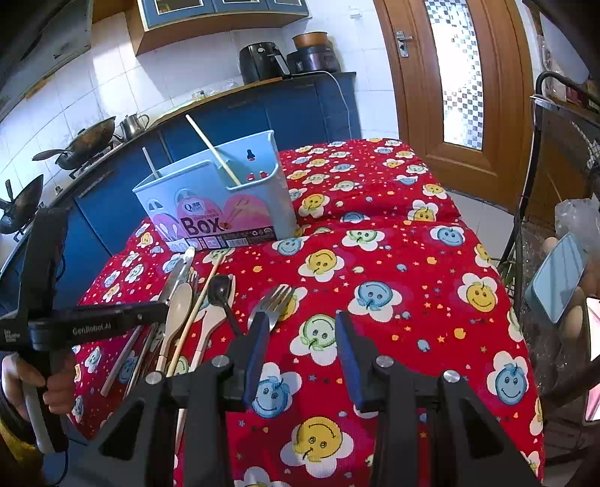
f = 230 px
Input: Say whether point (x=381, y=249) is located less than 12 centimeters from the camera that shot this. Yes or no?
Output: No
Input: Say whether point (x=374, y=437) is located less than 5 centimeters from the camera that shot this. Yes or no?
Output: No
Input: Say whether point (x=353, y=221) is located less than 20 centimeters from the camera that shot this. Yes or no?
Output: No
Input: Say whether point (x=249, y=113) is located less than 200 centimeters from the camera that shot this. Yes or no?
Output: Yes
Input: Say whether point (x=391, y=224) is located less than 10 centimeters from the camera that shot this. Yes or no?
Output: No
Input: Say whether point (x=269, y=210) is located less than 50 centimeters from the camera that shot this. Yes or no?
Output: Yes
